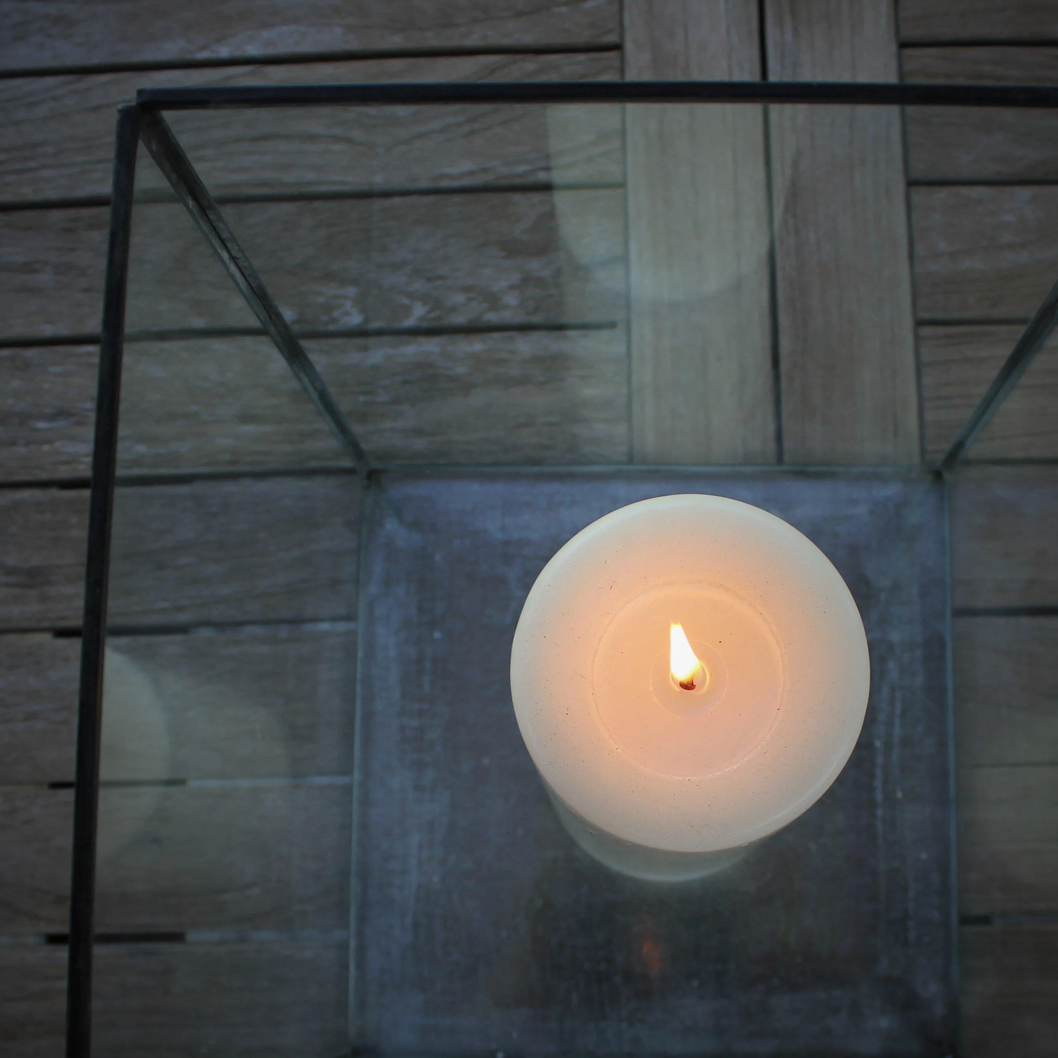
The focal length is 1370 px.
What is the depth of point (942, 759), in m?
0.365
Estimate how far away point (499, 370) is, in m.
0.391
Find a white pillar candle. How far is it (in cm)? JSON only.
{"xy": [733, 701], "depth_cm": 30.4}
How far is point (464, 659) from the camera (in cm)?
37.5
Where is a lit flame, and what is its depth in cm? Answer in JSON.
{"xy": [681, 658], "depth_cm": 29.9}
